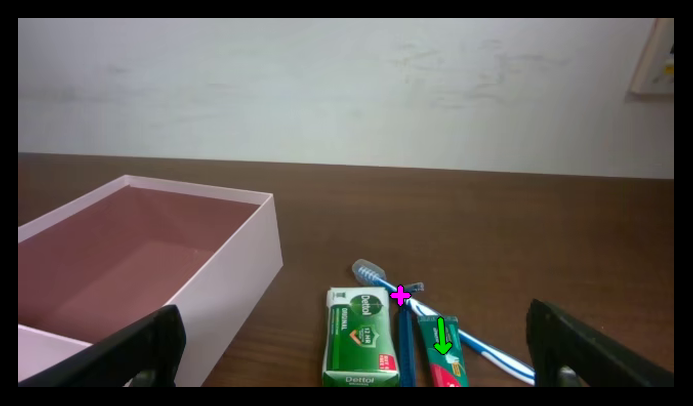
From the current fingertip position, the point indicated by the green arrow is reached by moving 77 mm to the right, 141 mm down and 113 mm forward.
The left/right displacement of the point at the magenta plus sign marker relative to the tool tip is 53 mm to the right.
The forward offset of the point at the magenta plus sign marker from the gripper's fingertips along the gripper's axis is 177 mm.
